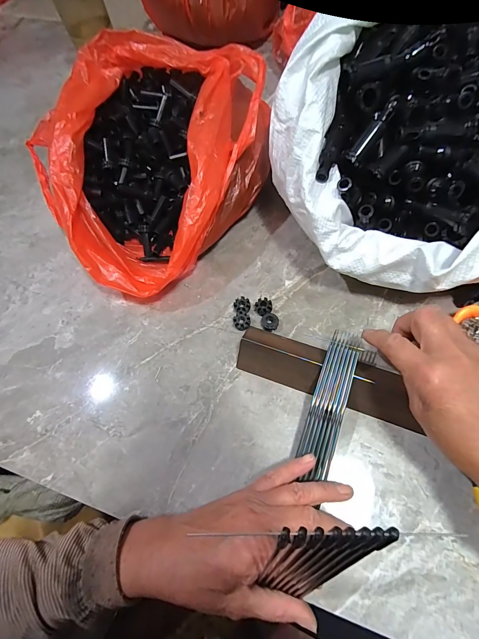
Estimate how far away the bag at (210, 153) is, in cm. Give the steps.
Edges: (143, 31), (143, 300)
Physical size ≈ 33.2 cm
Size in pixels = 300 - 31 = 269 px
Focal length ≈ 330 px
Depth = focal length · physical size / size in pixels = 330 · 33.2 / 269 = 40.7 cm
